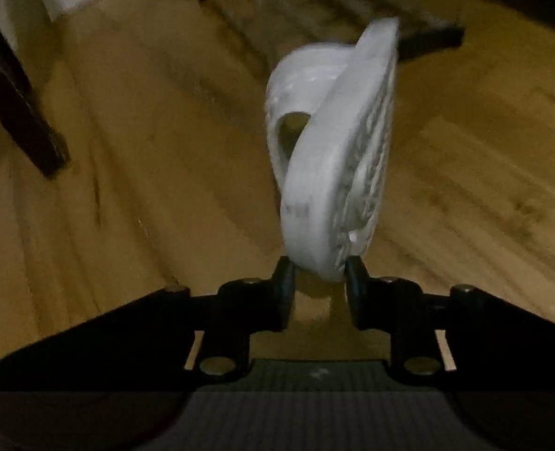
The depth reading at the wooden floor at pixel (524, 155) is 25.6 cm.
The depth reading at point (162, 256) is 28.0 cm.
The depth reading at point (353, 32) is 41.5 cm.
